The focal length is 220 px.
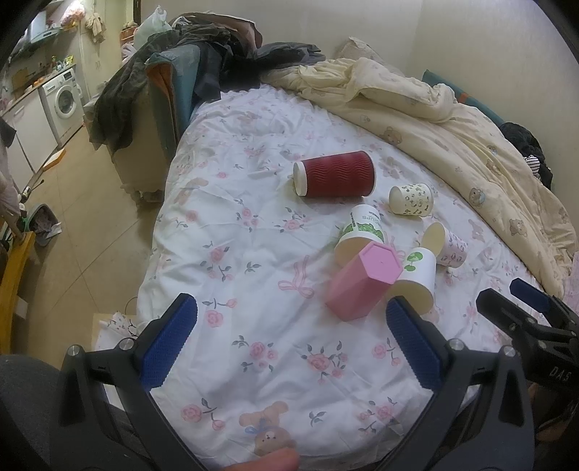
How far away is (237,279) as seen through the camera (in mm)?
267

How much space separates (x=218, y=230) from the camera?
0.284 meters

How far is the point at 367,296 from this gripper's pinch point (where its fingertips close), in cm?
11.9

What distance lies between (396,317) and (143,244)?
935 millimetres

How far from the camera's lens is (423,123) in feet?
1.711

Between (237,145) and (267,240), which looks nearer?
(267,240)

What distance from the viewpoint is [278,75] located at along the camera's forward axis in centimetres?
73.1

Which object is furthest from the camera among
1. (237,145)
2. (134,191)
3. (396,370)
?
(134,191)

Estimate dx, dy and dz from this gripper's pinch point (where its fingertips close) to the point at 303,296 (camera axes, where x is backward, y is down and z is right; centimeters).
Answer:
(-13.6, 4.4, 1.5)

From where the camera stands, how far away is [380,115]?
1.740 feet

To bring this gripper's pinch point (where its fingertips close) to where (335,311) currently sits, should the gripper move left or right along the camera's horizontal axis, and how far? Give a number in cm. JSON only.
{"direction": "right", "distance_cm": 5.4}

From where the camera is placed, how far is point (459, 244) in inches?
11.33

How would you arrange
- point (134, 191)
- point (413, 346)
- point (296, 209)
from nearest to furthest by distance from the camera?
point (413, 346) → point (296, 209) → point (134, 191)

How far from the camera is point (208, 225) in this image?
28.2 centimetres

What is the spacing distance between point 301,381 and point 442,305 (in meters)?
0.238

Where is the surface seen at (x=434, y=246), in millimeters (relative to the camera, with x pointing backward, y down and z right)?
(-304, 23, 229)

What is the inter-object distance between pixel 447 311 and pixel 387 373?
0.146 m

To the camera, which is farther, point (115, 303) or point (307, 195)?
point (115, 303)

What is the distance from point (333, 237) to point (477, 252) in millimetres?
321

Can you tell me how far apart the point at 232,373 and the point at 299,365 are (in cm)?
7.2

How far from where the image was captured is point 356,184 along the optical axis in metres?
0.350

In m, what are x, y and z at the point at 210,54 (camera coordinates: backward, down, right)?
(-0.566, -0.633, -0.286)

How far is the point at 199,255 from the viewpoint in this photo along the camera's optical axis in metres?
0.252

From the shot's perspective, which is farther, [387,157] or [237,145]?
[387,157]

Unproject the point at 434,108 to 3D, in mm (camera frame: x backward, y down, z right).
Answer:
(-500, -381, 439)

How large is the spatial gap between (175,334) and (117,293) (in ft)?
2.739

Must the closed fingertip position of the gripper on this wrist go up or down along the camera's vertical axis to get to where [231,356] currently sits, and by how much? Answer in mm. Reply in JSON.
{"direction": "down", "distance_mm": 90}
